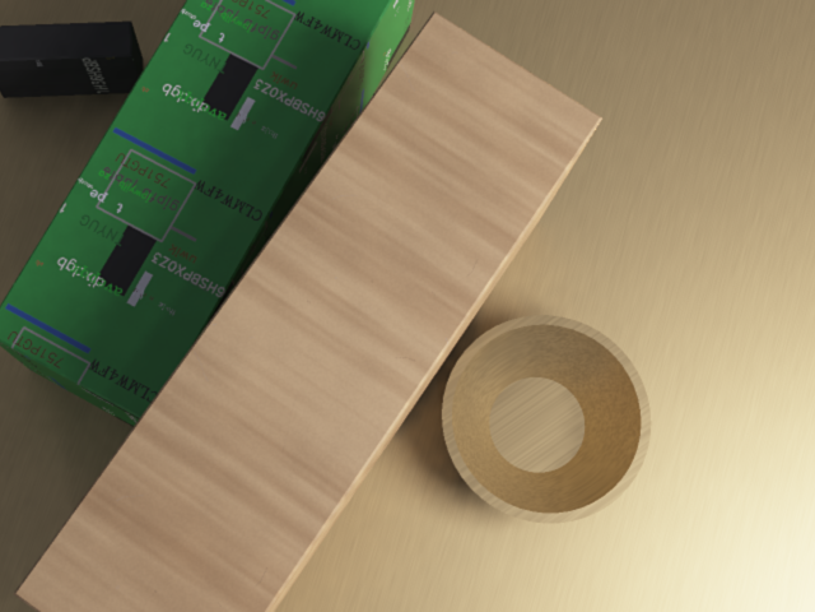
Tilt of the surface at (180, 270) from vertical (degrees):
90
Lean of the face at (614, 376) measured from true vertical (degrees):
38
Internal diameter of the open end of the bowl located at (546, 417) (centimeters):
8
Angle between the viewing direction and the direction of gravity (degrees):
13
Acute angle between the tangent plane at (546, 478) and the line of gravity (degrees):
42
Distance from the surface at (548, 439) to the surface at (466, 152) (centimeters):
16
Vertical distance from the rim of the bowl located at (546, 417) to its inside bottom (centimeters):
2
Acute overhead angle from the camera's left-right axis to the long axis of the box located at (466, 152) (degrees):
56
